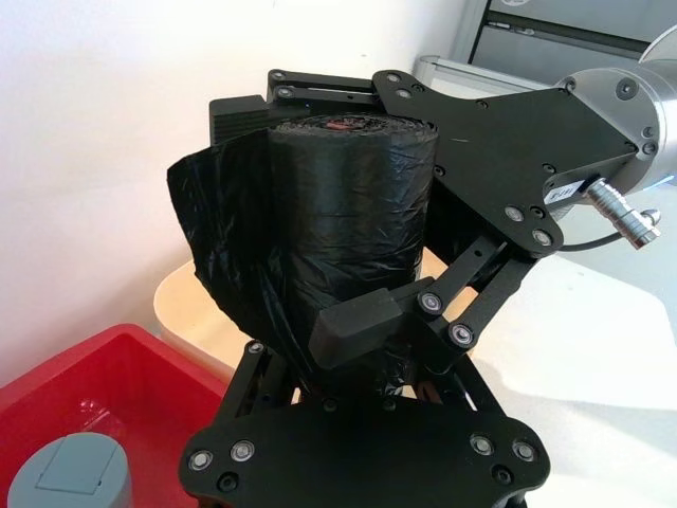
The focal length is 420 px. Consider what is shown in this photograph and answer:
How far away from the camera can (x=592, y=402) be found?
1.434ft

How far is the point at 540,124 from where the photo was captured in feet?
0.468

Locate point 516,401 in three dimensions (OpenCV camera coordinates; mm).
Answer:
(182, 148, 420)

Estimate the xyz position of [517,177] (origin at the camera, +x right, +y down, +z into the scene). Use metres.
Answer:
(0.052, -0.023, 0.121)

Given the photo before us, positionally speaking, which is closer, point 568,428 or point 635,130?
point 635,130

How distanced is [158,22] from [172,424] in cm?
29.3

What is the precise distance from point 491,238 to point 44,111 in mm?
261

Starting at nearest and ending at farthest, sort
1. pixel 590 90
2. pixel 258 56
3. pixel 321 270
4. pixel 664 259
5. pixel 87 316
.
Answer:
1. pixel 321 270
2. pixel 590 90
3. pixel 87 316
4. pixel 258 56
5. pixel 664 259

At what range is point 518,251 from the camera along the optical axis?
0.104m

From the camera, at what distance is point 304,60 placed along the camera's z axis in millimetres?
473

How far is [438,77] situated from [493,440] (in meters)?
0.861

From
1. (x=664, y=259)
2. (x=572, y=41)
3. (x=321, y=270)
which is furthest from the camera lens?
(x=572, y=41)

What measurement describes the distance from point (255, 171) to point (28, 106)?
0.209m

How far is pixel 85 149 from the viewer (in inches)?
10.71

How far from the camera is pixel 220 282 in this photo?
0.357ft

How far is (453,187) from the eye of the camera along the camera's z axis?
111 millimetres

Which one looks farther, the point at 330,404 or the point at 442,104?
the point at 442,104

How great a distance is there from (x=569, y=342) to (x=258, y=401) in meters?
0.519

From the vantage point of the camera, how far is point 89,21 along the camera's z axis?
0.243m

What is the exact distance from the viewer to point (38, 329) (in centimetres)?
29.1

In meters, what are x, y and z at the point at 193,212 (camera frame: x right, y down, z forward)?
(-0.036, -0.011, 0.102)

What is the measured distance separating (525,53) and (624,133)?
1057 millimetres

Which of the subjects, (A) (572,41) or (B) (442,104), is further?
(A) (572,41)
